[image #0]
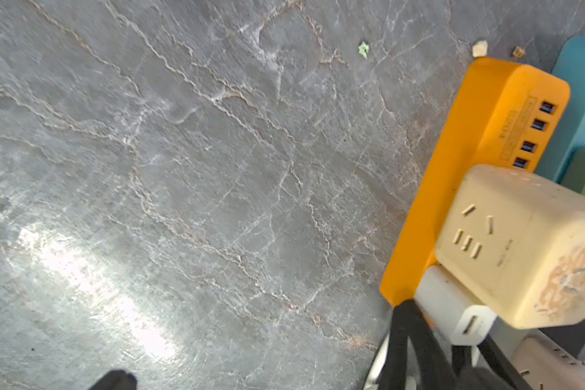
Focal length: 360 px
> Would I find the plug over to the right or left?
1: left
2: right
2
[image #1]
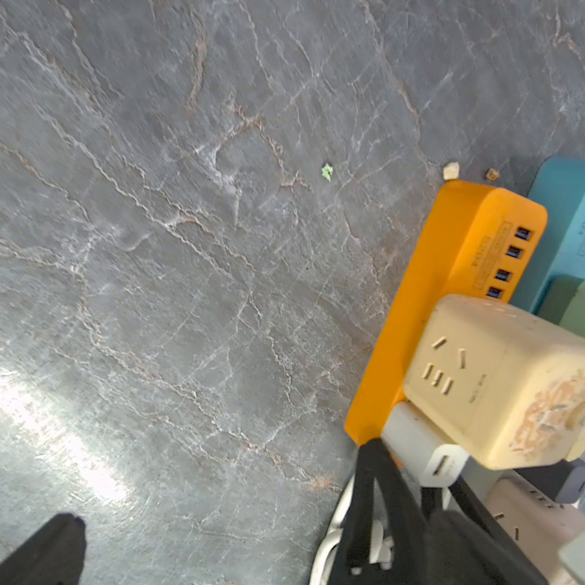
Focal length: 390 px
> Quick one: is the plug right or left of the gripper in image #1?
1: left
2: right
2
